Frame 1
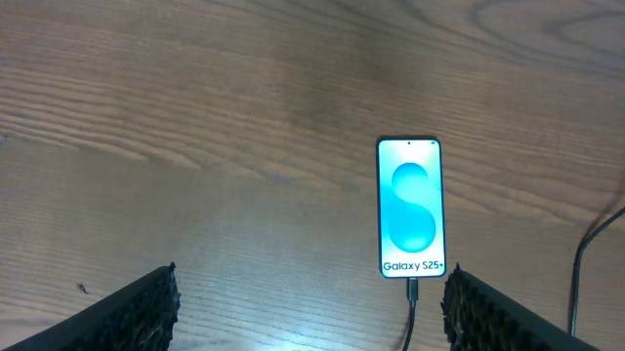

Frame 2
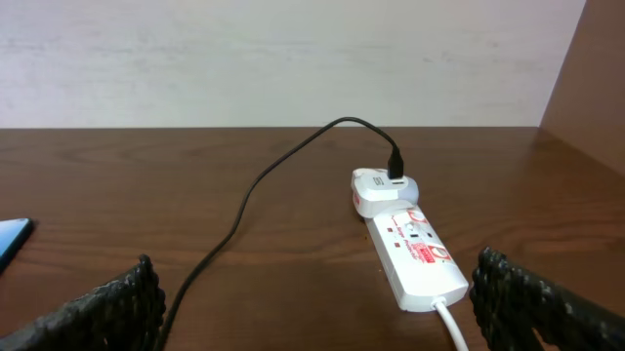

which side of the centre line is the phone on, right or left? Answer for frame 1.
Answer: right
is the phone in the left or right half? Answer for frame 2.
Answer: left
